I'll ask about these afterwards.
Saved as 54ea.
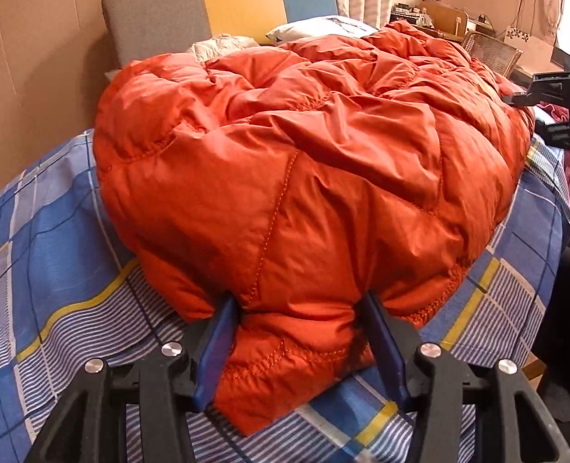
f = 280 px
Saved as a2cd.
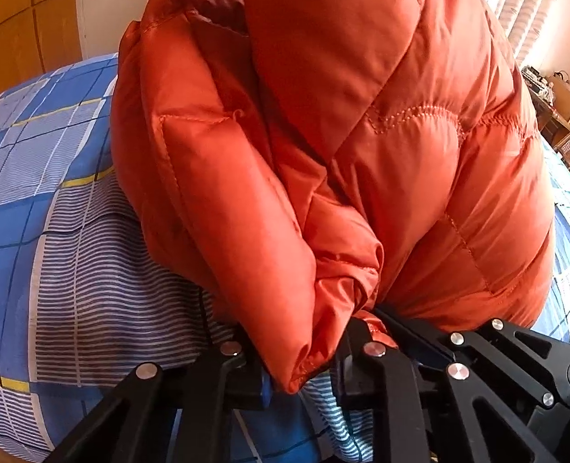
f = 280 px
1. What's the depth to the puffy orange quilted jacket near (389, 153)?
3.1 inches
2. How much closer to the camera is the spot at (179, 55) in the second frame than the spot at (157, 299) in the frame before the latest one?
3.2 inches
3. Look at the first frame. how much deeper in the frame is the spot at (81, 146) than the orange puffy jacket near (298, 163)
7.9 inches
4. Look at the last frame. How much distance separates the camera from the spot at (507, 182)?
3.2 inches
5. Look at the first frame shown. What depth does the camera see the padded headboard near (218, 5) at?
32.4 inches
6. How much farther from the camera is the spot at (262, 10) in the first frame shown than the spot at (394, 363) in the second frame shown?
33.9 inches
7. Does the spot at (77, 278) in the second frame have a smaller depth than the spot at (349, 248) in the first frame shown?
nope
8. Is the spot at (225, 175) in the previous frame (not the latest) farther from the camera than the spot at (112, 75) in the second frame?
nope
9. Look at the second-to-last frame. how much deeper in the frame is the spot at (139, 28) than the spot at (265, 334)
23.8 inches
